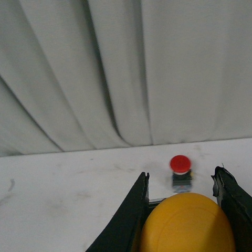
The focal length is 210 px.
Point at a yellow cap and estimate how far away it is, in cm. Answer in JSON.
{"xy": [187, 225], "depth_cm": 7.3}
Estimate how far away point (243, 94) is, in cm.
38.1
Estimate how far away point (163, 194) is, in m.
0.412
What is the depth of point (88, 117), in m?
0.411
